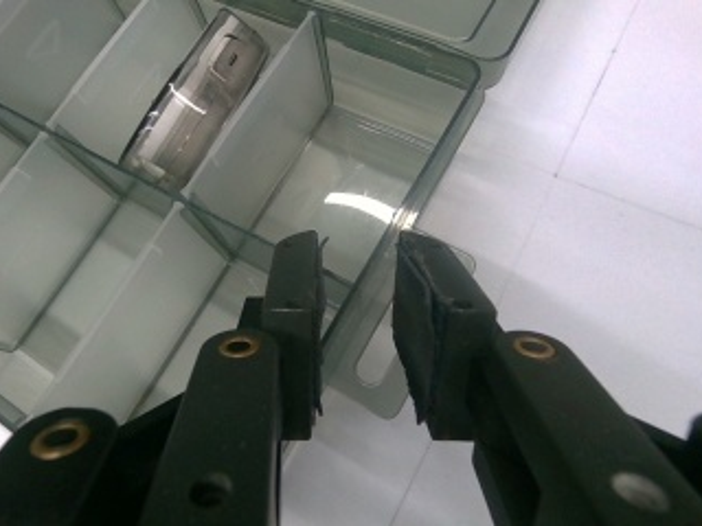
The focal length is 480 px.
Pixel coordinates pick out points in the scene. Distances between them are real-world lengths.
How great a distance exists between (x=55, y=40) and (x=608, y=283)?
0.20m

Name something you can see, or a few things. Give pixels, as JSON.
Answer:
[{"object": "box", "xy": [406, 220]}]

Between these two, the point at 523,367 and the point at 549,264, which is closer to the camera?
the point at 523,367

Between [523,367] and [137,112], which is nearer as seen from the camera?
[523,367]

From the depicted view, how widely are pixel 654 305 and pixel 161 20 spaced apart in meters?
0.17

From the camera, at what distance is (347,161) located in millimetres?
158

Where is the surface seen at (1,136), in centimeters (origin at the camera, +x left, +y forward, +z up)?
(12.3, 15.8, 4.5)

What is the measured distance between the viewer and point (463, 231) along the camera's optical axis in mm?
148

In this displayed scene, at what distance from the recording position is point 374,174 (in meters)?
0.16

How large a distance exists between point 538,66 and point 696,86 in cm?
4.8

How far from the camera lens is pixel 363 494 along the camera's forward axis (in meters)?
0.13

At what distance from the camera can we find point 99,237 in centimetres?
15.5

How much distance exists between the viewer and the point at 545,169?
152mm

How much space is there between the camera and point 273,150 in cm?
14.3

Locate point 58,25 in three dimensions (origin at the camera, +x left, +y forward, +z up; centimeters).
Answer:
(10.3, 15.9, 8.4)

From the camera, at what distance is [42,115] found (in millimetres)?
169

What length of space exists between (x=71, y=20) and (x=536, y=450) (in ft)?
0.64
